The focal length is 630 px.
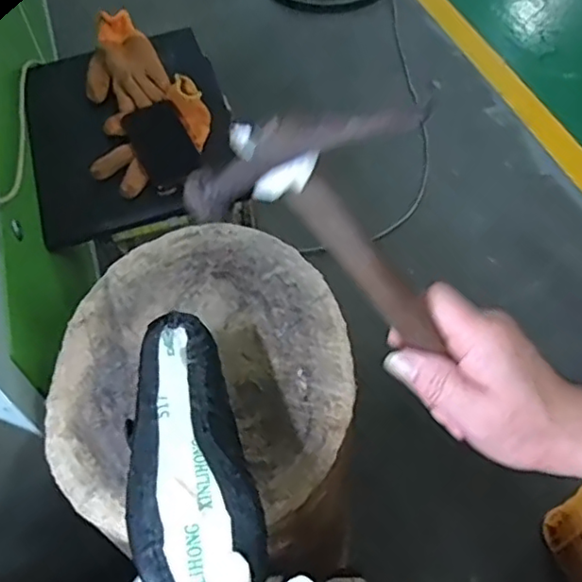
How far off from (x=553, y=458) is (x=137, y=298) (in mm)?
410

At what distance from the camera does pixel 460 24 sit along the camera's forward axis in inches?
75.14

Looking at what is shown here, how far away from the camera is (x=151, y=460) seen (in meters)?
0.421

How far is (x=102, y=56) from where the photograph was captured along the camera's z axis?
3.223 feet

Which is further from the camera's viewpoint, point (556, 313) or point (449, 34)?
point (449, 34)

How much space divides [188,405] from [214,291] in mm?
185

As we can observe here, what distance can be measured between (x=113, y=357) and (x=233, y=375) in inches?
4.62

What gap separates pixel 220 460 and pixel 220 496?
0.026 meters

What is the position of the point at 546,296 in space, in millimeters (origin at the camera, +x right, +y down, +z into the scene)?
(553, 11, 1360)

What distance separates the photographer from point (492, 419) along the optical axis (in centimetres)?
35.0

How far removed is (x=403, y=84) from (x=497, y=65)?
262mm

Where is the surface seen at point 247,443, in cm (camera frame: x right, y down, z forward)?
(-3.7, 12.9, 52.9)

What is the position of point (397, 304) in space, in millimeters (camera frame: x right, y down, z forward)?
(61, 8, 358)

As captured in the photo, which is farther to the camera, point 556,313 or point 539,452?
point 556,313

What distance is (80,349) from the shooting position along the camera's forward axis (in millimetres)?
598

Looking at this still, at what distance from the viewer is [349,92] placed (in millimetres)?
2094

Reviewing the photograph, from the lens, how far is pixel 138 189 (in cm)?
86.6

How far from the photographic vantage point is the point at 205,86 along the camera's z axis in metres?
1.033

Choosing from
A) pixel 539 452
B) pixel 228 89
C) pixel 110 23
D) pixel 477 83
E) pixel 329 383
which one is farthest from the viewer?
pixel 228 89

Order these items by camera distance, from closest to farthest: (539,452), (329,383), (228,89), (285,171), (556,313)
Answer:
(285,171), (539,452), (329,383), (556,313), (228,89)

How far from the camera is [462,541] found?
3.590 feet

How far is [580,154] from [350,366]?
1.271 meters

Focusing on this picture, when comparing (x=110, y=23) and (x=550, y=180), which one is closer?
(x=110, y=23)
